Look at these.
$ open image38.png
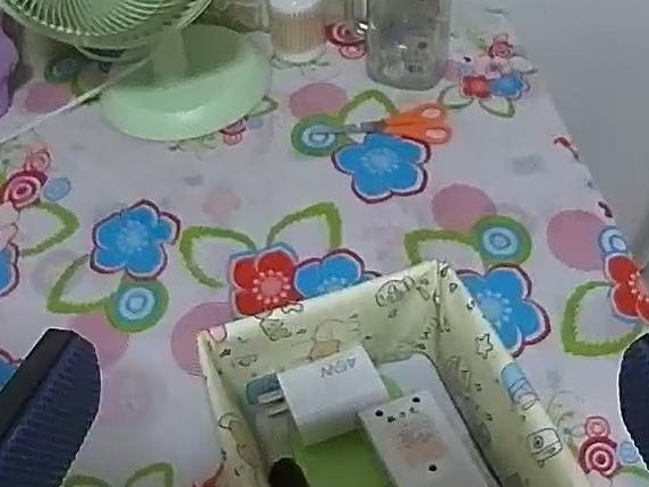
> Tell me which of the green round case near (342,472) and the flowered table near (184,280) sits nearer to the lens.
Looks like the green round case.
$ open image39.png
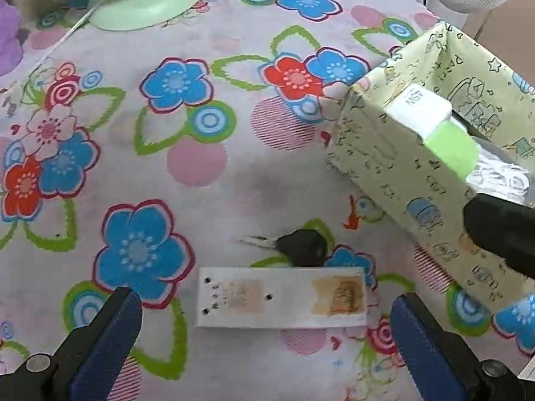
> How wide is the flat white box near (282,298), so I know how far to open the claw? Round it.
0.04 m wide.
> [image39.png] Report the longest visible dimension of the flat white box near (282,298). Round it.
0.12 m, roughly.
